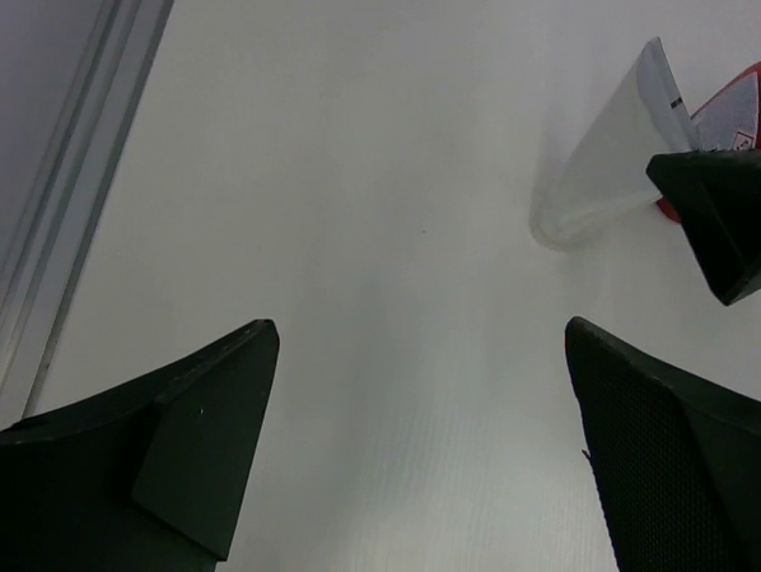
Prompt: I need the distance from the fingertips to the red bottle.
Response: 31.1 centimeters

